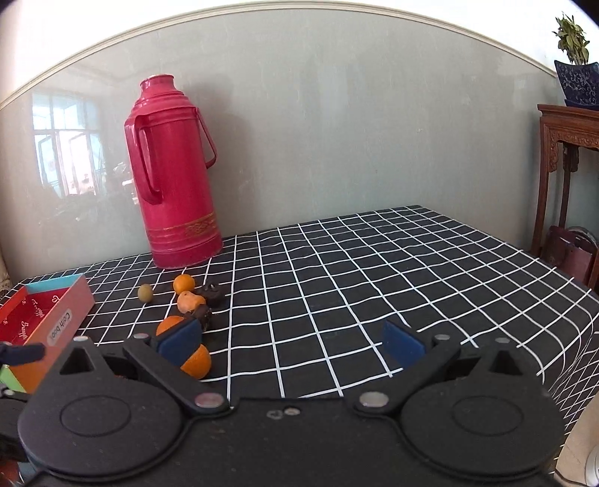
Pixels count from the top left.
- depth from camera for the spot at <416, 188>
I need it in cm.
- I'd say 66.1 centimeters.
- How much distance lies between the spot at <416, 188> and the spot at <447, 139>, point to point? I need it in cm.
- I'd say 17.5 centimeters.
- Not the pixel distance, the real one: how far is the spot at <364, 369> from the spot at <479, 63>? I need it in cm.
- The distance is about 91.4 centimeters.
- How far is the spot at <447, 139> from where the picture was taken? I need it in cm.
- Close to 62.9 centimeters.
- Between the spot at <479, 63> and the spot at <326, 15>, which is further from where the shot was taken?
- The farther one is the spot at <479, 63>.
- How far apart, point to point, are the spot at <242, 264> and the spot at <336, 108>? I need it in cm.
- That's roughly 40.1 centimeters.
